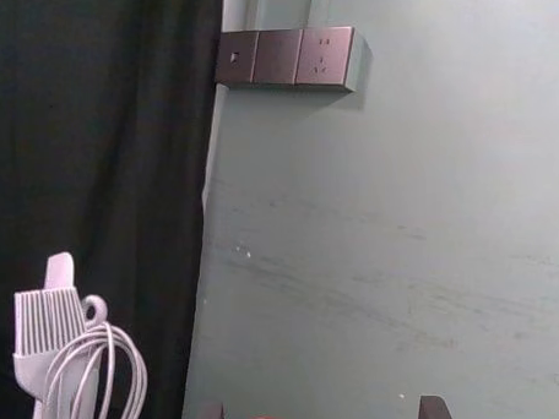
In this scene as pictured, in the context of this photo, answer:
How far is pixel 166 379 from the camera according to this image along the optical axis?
0.90 metres

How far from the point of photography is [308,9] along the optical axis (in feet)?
2.65

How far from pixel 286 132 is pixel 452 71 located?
11.10 inches

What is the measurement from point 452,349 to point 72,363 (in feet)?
1.81

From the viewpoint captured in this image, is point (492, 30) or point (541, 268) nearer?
point (541, 268)

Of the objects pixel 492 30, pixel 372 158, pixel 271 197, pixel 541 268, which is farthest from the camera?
pixel 271 197

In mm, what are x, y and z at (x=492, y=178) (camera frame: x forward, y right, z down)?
(635, 282, -41)

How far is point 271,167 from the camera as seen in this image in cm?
84.0

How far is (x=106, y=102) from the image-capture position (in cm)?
81.4

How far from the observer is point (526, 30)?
2.031 ft

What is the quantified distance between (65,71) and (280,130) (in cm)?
35.0

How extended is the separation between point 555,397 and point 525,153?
1.014ft

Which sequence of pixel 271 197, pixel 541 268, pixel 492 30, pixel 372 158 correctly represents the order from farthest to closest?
pixel 271 197
pixel 372 158
pixel 492 30
pixel 541 268

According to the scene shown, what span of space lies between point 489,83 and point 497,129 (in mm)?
62

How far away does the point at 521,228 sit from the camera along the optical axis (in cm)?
61.2

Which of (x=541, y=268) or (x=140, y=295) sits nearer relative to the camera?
(x=541, y=268)

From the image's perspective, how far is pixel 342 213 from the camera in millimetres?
759

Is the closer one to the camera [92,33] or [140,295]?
[92,33]

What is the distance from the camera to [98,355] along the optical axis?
0.24 metres

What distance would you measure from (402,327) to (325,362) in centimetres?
14.6

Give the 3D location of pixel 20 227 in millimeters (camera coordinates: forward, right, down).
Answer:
(765, -409, 29)

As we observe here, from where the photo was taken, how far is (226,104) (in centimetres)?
90.4

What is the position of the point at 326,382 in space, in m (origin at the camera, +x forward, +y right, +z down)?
(0.759, 0.076, 0.279)
